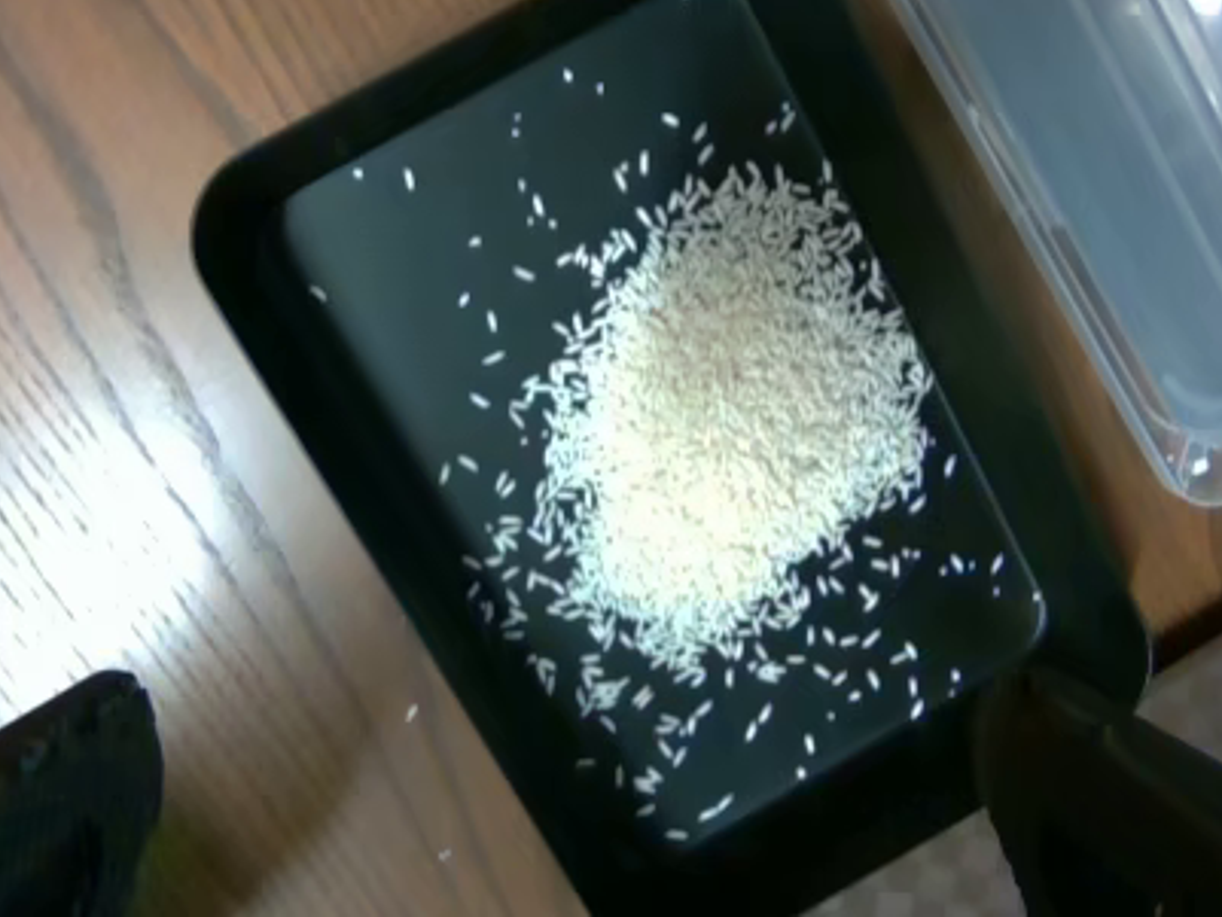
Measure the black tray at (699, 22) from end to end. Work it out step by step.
Actual span ≈ 29.0 cm
Endpoints: (466, 36), (911, 845)
Span in the image = √((911 - 466)² + (845 - 36)²) = 923 px
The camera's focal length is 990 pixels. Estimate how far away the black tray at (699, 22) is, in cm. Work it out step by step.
Distance = focal length × actual span / span in the image = 990 × 29.0 / 923 = 31.1 cm
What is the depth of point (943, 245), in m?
0.288
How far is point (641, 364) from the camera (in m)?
0.309
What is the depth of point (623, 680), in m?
0.321
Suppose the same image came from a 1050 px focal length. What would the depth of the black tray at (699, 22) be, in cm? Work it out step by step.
Distance = focal length × actual span / span in the image = 1050 × 29.0 / 923 = 33.0 cm
